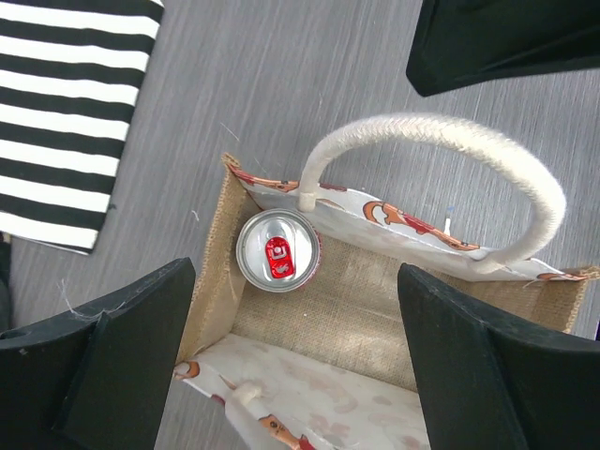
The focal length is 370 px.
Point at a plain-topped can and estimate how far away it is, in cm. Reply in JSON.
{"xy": [277, 248], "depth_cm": 22.0}
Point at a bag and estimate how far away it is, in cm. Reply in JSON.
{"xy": [307, 367], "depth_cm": 31.3}
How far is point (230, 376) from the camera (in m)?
0.23
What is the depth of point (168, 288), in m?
0.12
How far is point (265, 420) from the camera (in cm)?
20.1
